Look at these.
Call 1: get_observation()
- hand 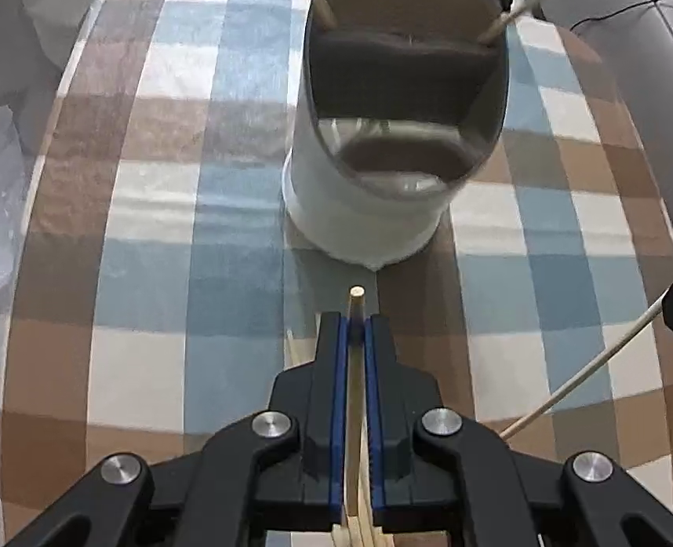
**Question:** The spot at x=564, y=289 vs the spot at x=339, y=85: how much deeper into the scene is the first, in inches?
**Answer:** Approx. 4.8 inches

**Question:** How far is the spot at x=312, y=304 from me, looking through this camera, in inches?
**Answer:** Approx. 12.7 inches

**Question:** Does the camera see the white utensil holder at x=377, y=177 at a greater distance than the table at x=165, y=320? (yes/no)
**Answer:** No

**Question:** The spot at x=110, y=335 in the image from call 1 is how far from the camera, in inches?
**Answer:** Approx. 11.4 inches

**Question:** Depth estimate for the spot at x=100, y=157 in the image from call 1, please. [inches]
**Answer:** Approx. 12.9 inches

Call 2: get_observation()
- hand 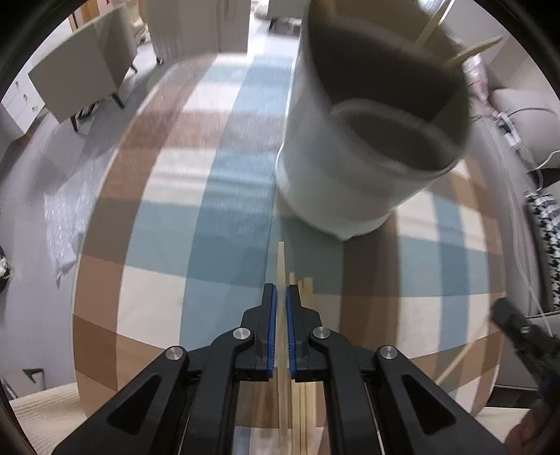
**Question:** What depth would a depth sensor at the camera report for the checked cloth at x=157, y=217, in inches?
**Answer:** Approx. 7.3 inches

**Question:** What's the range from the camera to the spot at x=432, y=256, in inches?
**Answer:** Approx. 8.3 inches

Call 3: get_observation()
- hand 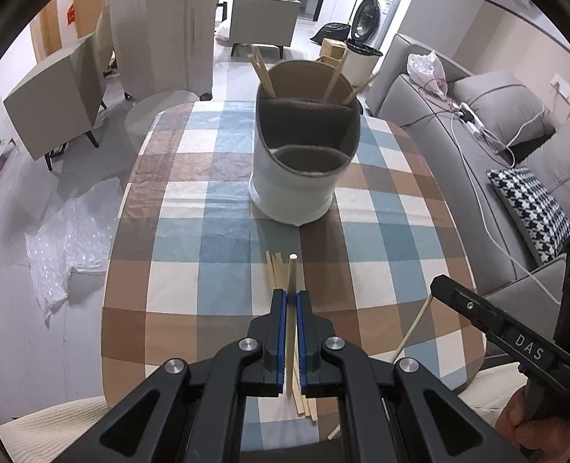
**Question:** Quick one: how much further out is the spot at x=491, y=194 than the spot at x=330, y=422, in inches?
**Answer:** Approx. 11.4 inches

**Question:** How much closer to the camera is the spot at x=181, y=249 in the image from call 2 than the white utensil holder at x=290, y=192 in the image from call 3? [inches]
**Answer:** 2.9 inches

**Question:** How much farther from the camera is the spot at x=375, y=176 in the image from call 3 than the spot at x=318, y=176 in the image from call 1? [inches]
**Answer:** 5.4 inches

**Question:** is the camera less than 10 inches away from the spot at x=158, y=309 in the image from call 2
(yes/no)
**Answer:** Yes

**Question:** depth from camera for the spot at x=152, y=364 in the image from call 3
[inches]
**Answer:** Approx. 8.0 inches

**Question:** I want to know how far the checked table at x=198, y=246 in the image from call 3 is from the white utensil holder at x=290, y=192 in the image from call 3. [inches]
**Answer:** Approx. 5.2 inches

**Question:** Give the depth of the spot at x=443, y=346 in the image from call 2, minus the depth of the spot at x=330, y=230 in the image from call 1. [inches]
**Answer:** -4.8 inches

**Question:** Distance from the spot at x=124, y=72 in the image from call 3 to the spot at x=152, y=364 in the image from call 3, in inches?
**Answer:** Approx. 47.5 inches

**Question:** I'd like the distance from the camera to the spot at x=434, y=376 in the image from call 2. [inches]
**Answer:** Approx. 6.6 inches

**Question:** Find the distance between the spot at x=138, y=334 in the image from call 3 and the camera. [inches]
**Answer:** Approx. 8.5 inches

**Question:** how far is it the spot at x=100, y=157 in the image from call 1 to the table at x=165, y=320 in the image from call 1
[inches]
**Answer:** Approx. 5.4 inches

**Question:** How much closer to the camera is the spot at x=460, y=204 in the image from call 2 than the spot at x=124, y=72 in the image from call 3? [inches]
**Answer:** 19.4 inches

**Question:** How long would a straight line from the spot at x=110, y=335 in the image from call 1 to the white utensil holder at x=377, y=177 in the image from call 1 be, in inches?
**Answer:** Approx. 7.7 inches

